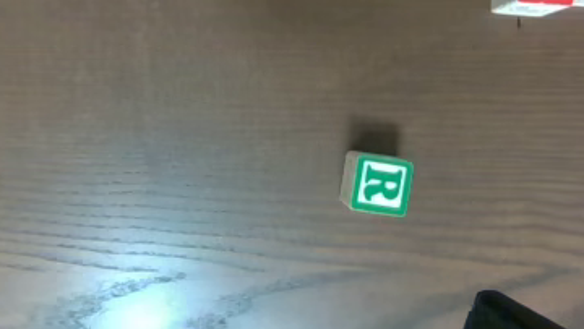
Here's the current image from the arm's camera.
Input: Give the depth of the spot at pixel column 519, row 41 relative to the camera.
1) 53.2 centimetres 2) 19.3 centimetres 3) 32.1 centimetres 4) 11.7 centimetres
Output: 3
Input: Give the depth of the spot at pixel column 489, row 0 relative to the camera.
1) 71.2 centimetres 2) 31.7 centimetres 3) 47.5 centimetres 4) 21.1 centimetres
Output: 2
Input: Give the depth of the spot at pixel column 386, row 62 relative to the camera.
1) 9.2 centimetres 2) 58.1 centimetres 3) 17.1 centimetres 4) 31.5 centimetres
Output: 4
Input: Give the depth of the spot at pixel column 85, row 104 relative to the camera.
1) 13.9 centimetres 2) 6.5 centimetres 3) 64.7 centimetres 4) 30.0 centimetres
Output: 4
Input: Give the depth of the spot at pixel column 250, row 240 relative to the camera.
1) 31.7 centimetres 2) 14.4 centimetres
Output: 1
